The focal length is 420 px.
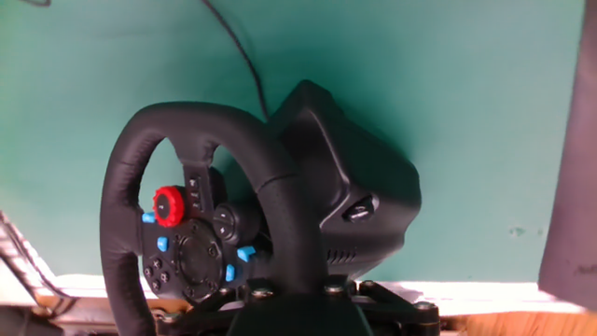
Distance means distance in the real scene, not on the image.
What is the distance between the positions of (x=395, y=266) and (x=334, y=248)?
215 millimetres

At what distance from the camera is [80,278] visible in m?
0.700

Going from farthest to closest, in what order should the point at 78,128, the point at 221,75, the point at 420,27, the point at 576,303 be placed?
the point at 78,128, the point at 576,303, the point at 221,75, the point at 420,27

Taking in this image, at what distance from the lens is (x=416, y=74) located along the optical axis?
403 mm

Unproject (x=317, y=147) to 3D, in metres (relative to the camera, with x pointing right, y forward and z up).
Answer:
(0.012, 0.330, 0.021)

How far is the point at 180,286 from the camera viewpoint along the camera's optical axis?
315 mm

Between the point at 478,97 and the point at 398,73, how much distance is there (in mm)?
79

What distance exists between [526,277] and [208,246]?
0.390 m

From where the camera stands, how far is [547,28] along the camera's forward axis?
35.8 cm

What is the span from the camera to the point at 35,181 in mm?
599

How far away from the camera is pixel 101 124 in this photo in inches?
20.47

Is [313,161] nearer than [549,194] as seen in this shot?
Yes

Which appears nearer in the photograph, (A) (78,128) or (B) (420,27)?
(B) (420,27)

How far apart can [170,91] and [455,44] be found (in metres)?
0.302

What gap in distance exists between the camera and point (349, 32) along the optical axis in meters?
0.397

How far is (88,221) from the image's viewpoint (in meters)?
0.621

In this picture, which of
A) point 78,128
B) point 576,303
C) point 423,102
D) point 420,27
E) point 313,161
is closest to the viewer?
point 313,161

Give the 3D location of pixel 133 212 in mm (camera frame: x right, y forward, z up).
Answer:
(-132, 332, -30)

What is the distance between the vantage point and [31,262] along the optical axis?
70.9cm

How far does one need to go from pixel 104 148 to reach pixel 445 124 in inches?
16.27

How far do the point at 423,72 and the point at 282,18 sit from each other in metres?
0.144

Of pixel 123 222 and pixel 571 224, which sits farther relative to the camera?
pixel 571 224

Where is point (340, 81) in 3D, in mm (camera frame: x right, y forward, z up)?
(39, 423, 93)
